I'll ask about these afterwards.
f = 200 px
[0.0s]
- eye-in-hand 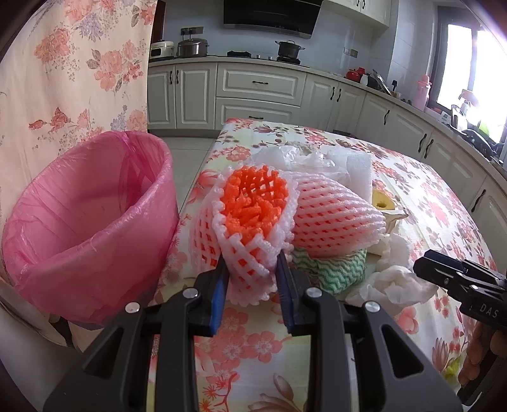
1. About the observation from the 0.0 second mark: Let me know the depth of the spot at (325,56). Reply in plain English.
The spot at (325,56) sits about 149.5cm away.
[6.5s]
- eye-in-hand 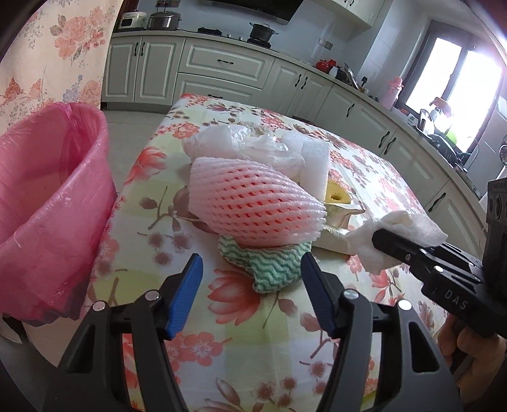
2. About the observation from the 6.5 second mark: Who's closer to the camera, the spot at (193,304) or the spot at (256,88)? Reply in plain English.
Going with the spot at (193,304).
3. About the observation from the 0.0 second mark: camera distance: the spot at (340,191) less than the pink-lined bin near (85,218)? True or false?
True
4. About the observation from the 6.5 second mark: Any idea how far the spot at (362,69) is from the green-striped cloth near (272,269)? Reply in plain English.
They're about 207.0cm apart.
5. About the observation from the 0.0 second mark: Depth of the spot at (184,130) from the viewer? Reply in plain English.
166.7cm, roughly.
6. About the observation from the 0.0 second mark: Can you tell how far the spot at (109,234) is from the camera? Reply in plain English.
Roughly 10.4cm from the viewpoint.
